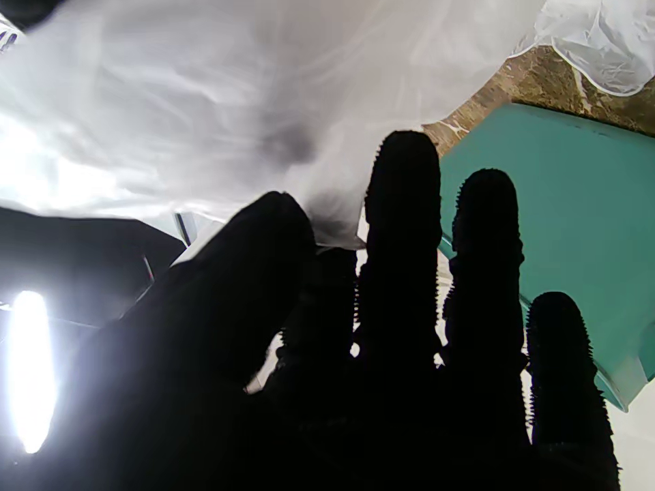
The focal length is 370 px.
Distance between the surface at (1, 258) and the surface at (109, 249) please
(in cm) Reply in plain English.
=> Straight-line distance, the surface at (1, 258) to the surface at (109, 249): 65.4 centimetres.
Say the depth of the surface at (625, 279). (in cm) Answer in a sentence.
=> Along the camera's viewing axis, the surface at (625, 279) is 19.6 centimetres out.
depth of the surface at (648, 322)
(in cm) Answer in a sentence.
=> The distance between the lens and the surface at (648, 322) is 20.1 centimetres.
Distance from camera: which is greater, the surface at (109, 249) or the surface at (565, 159)? Answer in a sentence.
=> Of the surface at (109, 249) and the surface at (565, 159), the one with the larger depth is the surface at (109, 249).
